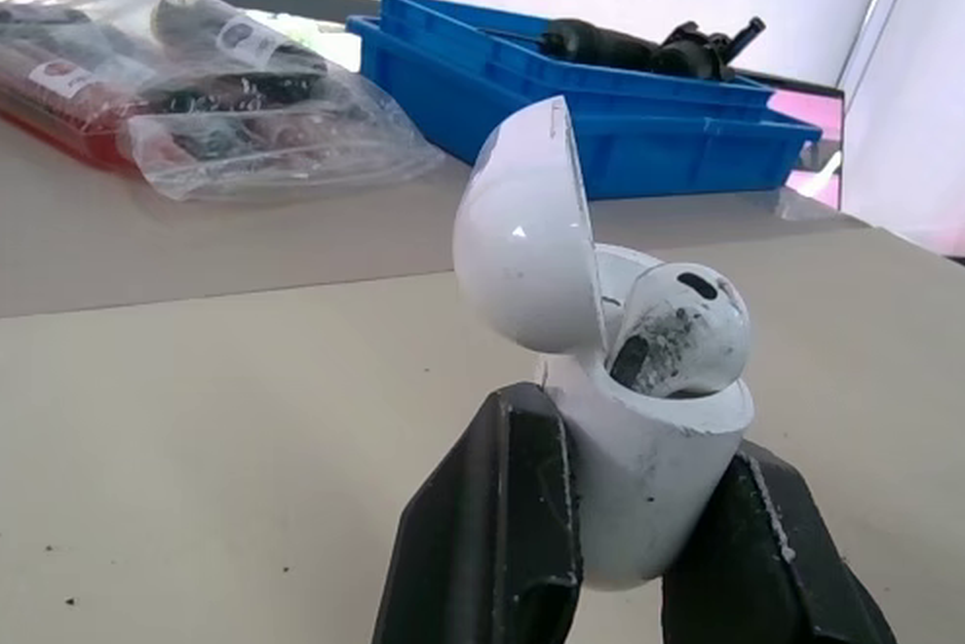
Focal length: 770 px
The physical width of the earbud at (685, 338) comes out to 1.2 centimeters.
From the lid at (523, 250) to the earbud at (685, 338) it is 1.7 centimeters.
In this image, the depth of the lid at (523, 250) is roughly 6.5 centimeters.
